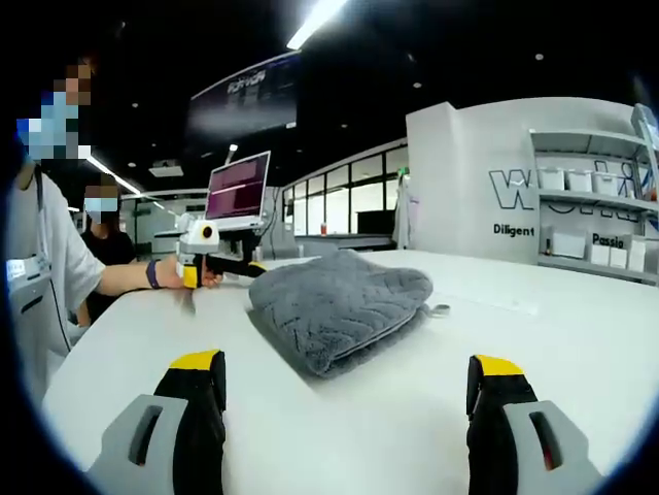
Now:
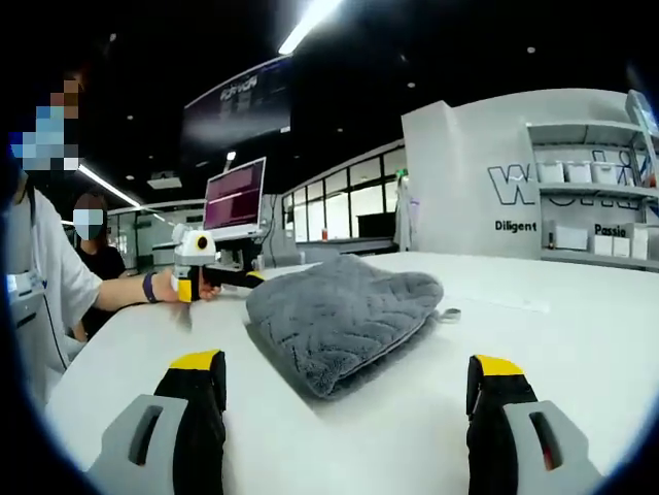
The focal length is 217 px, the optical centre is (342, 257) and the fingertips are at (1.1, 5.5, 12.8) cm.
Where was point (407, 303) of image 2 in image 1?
[399, 296]
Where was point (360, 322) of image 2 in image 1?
[356, 309]
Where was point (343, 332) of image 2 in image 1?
[340, 317]
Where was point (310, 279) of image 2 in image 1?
[310, 271]
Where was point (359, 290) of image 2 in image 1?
[356, 282]
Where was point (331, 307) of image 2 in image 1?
[329, 296]
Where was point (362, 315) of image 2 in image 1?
[358, 303]
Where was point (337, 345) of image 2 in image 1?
[334, 328]
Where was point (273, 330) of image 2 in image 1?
[276, 315]
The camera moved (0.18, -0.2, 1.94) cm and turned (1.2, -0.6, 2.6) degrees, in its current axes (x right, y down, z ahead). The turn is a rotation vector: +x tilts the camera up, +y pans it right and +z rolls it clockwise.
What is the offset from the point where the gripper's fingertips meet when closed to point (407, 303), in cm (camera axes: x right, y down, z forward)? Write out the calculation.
Same point in image 1: (399, 296)
Lens distortion: small
Without the rotation = (399, 296) rotated by (-1.2, 0.6, -2.6) degrees = (403, 298)
Shift in y = 298 − 303 = -5 px, too small to triangulate
Depth by eye ≈ 19.7 cm
Right of the camera ≈ 6.2 cm
Down from the camera ≈ 4.4 cm
From the fingertips = (right, down, depth) − fingertips = (6.2, 4.4, 19.7) − (1.1, 5.5, 12.8) = (5.1, -1.1, 6.9) cm
Is that point where the fingertips would close? no
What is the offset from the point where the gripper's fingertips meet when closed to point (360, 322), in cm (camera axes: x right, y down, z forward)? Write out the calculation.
Same point in image 1: (356, 309)
Lens distortion: small
Without the rotation = (356, 309) rotated by (-1.2, 0.6, -2.6) degrees = (361, 313)
Shift in y = 313 − 322 = -9 px, too small to triangulate
Depth by eye ≈ 15.9 cm
Right of the camera ≈ 1.4 cm
Down from the camera ≈ 4.9 cm
From the fingertips = (right, down, depth) − fingertips = (1.4, 4.9, 15.9) − (1.1, 5.5, 12.8) = (0.3, -0.6, 3.1) cm
Is that point where the fingertips would close? no
